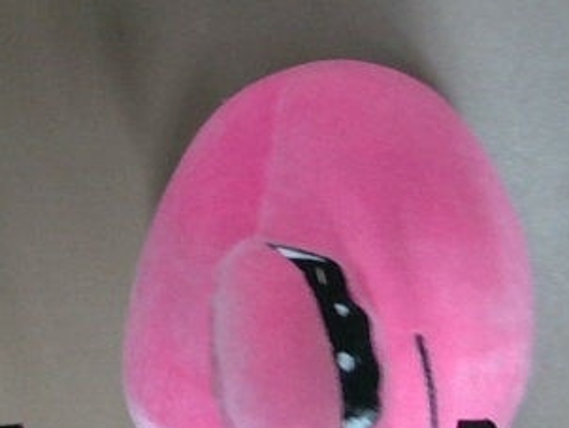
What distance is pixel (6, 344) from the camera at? 387mm
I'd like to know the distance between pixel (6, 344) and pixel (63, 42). 160mm
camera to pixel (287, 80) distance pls 263mm
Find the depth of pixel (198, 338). 228mm
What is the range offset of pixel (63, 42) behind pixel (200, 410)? 123mm
